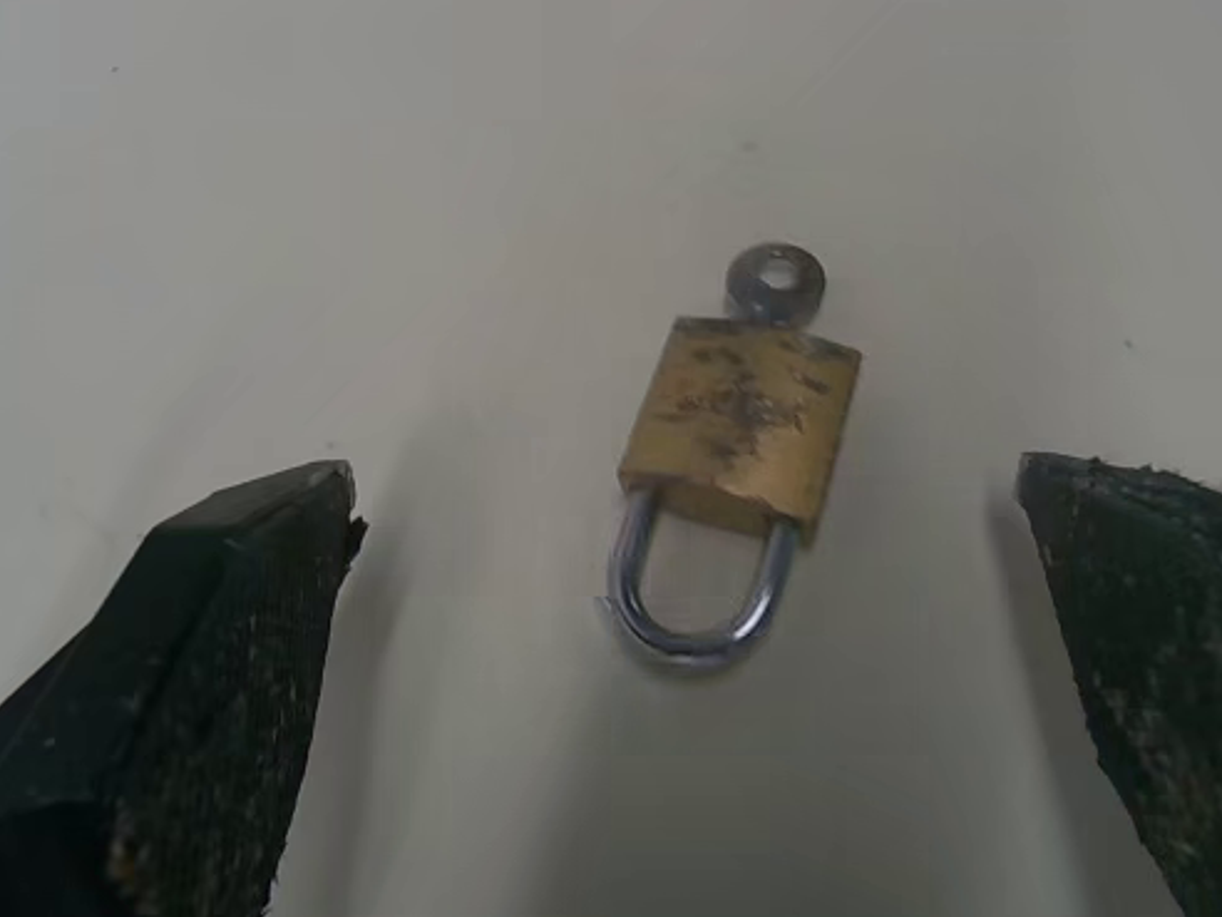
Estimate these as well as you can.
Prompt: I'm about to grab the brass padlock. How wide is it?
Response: 2.3 centimetres.

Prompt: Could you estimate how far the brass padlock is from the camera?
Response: 10.9 centimetres.

